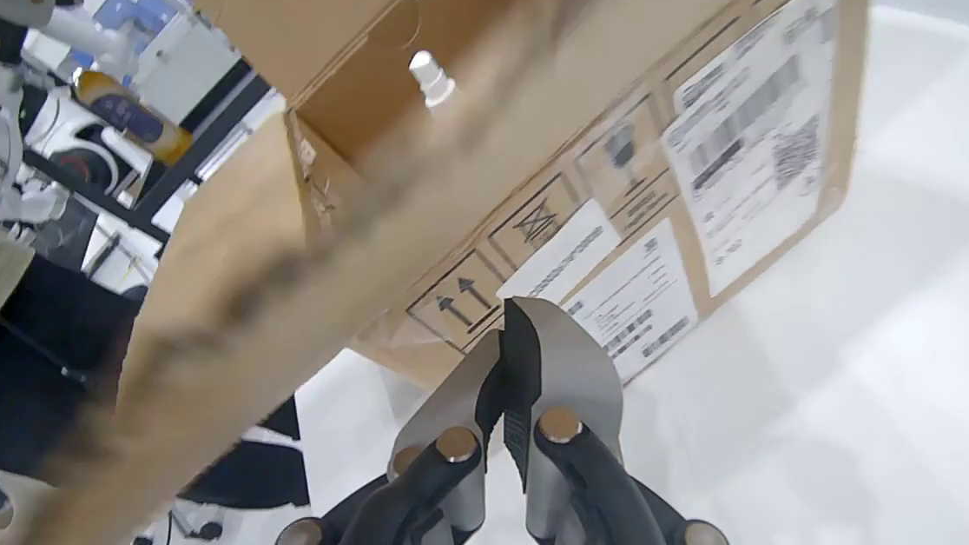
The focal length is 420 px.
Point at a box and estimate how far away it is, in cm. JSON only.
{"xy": [682, 137], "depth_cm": 14.9}
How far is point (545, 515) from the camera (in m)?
0.084
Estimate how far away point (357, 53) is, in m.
0.314
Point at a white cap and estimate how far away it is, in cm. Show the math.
Position in the image: (434, 83)
Edge pixels: (421, 51), (443, 101)
Size in the image = sqrt((443 - 421)^2 + (101 - 51)^2) = 55 px
Physical size: about 3.3 cm
Distance = focal length * physical size / size in the image = 420 * 3.3 / 55 = 25.2 cm
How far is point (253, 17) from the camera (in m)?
0.285
